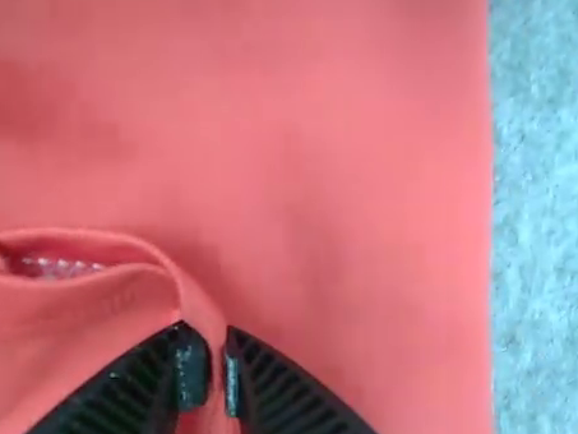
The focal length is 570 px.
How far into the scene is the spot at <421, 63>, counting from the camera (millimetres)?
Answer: Approximately 160 millimetres.
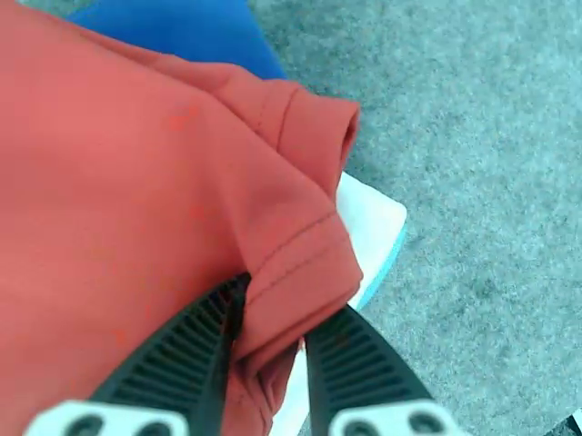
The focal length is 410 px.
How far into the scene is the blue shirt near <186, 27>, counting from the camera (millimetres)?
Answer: Approximately 188 millimetres.
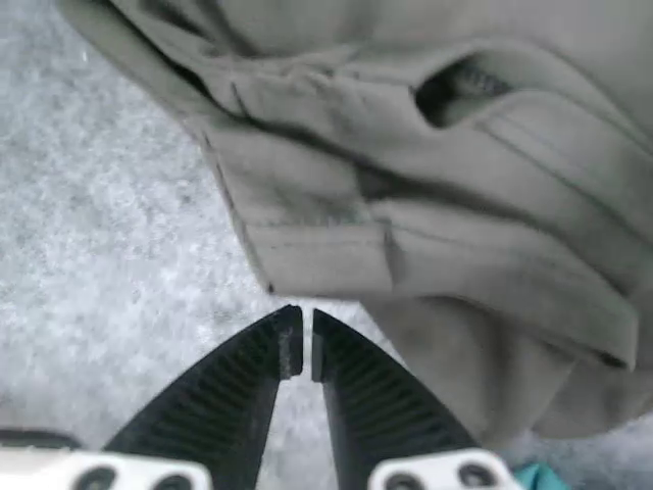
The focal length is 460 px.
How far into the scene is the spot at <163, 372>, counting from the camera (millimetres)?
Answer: Approximately 181 millimetres.
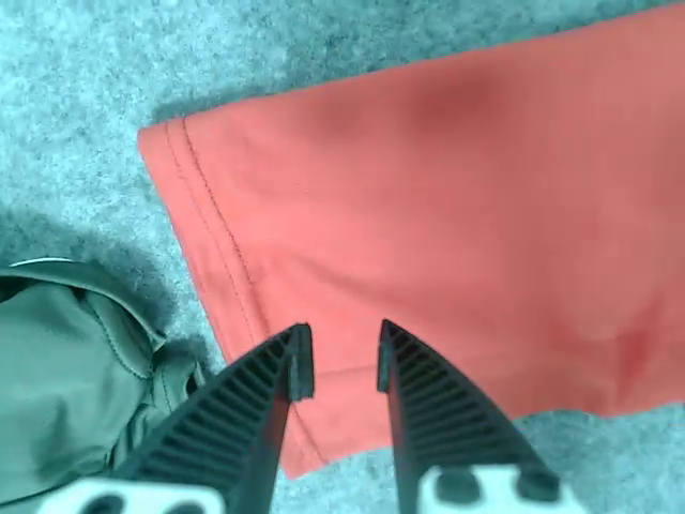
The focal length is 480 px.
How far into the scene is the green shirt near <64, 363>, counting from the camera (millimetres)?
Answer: Approximately 176 millimetres.
